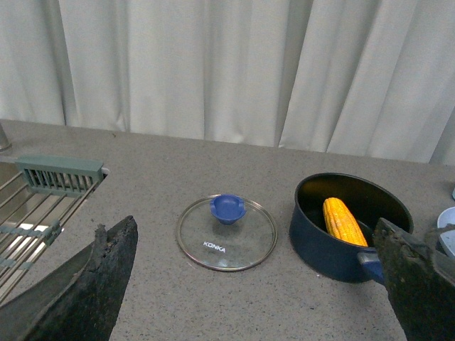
**Question:** Suppose a pointer is wrongly resting on the corn at (342, 224) instead of the lid at (226, 232). To fix it, should it slide left or right in the picture?
**Answer:** left

**Question:** After a left-right flip of the image, is the lid at (226, 232) to the left or right of the corn at (342, 224)?
**Answer:** right

**Question:** Turned upside down by a half turn, would the image show the pot at (342, 261) in its left half?
**Answer:** yes

